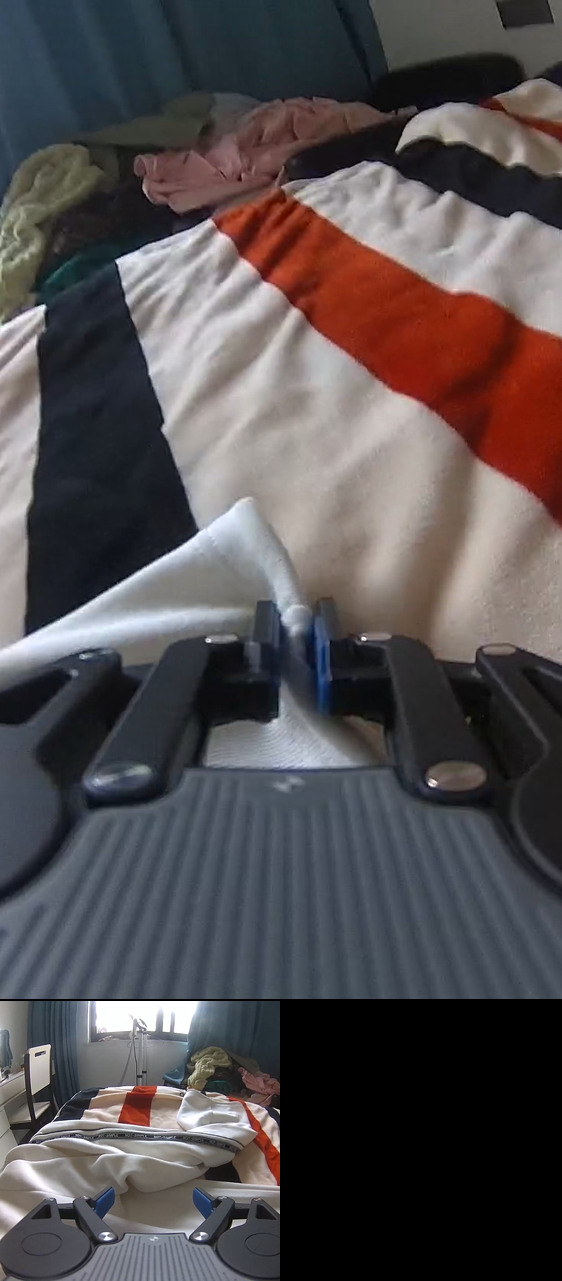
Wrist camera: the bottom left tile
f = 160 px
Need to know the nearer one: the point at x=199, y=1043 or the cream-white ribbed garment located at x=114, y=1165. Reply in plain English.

The cream-white ribbed garment located at x=114, y=1165, I think.

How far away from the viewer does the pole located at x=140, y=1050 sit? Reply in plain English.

Estimated at 145.0 cm.

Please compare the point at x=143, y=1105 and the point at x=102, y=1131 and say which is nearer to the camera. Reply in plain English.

Pretty sure it's the point at x=102, y=1131.

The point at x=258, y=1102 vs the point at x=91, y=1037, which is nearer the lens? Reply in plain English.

The point at x=258, y=1102 is in front.

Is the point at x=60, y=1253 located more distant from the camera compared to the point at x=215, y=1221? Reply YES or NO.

NO.

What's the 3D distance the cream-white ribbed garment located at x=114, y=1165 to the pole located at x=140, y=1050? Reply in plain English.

About 154.4 cm, straight-line.

